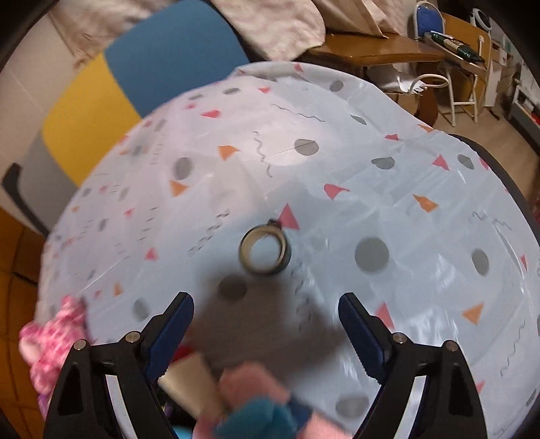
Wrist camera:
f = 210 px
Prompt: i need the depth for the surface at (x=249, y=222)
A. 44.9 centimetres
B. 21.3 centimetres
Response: B. 21.3 centimetres

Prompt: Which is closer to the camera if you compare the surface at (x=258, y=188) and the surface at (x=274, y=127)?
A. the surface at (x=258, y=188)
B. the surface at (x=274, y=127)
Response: A. the surface at (x=258, y=188)

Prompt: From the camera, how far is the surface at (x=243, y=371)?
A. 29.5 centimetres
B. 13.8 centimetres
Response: B. 13.8 centimetres

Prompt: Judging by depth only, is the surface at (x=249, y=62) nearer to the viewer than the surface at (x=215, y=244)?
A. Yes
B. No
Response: B. No

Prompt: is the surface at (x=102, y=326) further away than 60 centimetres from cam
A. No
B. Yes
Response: A. No

